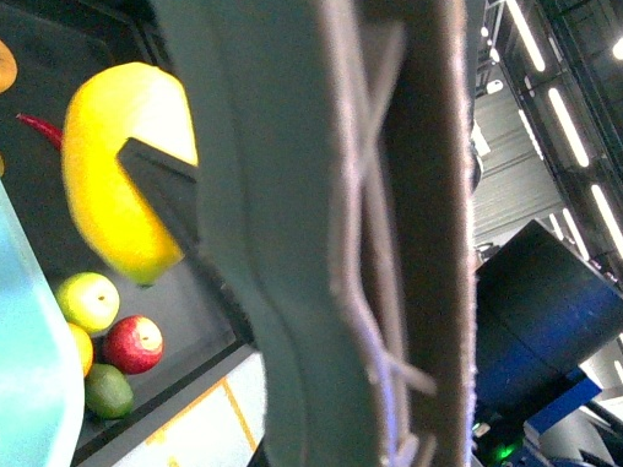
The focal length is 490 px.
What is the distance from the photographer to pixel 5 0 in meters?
0.771

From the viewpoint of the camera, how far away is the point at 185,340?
2.684 feet

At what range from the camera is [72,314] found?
590mm

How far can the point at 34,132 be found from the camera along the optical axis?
718mm

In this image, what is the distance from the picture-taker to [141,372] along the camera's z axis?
66.9 cm

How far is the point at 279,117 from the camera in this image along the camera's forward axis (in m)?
0.074

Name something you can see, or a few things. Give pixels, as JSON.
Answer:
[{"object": "handle", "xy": [336, 244]}, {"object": "lemon", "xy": [99, 163]}]

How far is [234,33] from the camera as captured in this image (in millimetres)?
73

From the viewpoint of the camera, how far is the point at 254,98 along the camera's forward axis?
7.4 cm
